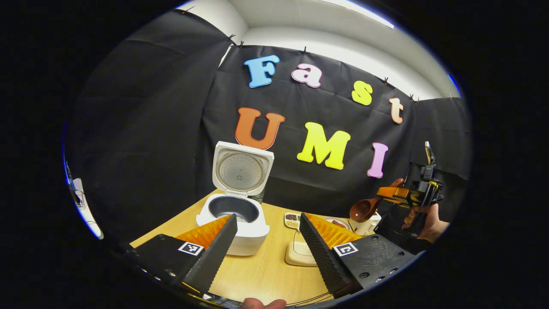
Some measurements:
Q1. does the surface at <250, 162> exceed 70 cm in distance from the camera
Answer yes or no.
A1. No.

